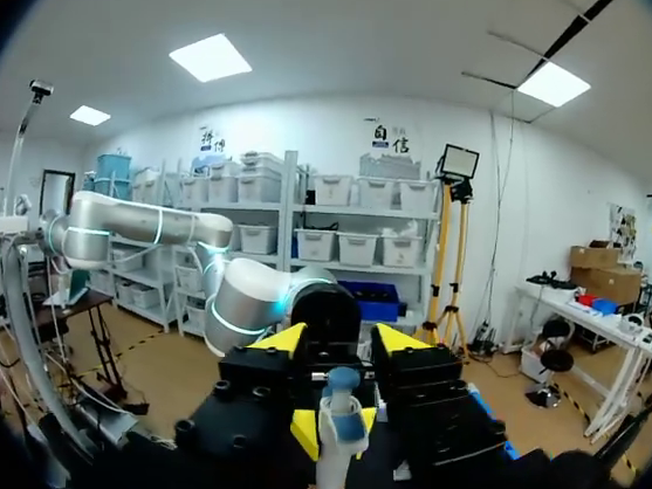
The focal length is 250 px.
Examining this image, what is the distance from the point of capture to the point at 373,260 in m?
1.89

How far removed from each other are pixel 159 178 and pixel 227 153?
818mm

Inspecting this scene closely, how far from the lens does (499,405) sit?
1209mm

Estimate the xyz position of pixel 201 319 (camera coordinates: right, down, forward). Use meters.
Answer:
(-1.241, 0.752, 2.161)

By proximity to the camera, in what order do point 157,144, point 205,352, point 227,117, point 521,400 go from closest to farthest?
point 521,400
point 205,352
point 227,117
point 157,144

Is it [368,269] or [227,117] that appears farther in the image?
[227,117]

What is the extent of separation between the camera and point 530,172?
1990 millimetres

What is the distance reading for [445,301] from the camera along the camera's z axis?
7.216 feet

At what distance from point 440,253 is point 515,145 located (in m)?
1.80

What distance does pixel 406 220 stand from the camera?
207.2cm

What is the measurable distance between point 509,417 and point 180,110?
4604 millimetres

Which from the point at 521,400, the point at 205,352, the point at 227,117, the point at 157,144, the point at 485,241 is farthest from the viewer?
the point at 157,144

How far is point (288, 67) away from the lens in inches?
70.54

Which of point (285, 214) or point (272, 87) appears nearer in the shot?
point (285, 214)

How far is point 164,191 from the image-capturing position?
2102 millimetres

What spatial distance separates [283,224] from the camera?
188.5 centimetres

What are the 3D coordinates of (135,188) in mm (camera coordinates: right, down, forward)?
(-2246, -619, 2198)

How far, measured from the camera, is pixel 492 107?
6.244ft

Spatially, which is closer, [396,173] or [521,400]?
[521,400]

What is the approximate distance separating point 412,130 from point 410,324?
6.004 ft

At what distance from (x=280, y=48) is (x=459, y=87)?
1.67 metres

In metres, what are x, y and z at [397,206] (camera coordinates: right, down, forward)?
(0.560, -0.299, 1.873)

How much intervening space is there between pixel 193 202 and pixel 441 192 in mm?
2111
